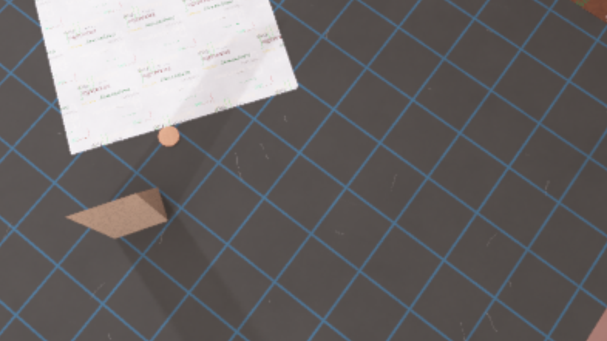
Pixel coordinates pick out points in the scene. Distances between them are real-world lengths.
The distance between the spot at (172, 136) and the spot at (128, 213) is 0.110 m.
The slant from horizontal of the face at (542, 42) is 0°.
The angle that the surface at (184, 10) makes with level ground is 0°.
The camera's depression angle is 77°.
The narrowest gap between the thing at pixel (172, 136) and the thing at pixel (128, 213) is 0.037 m.
